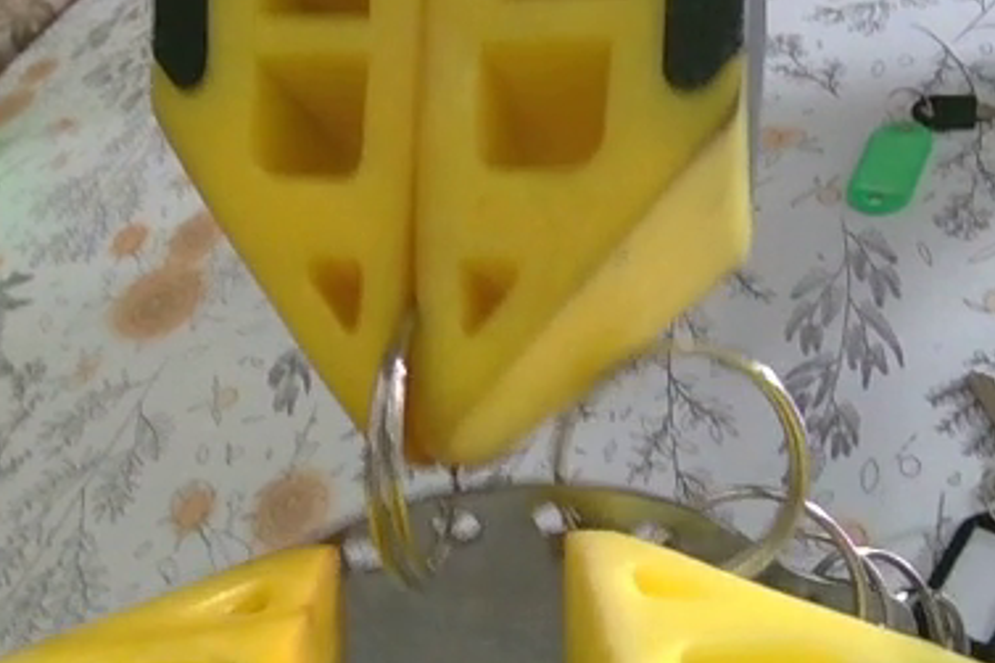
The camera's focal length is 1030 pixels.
The axial distance from the jaws to the black tag seen at x=991, y=566 is 0.13 metres.
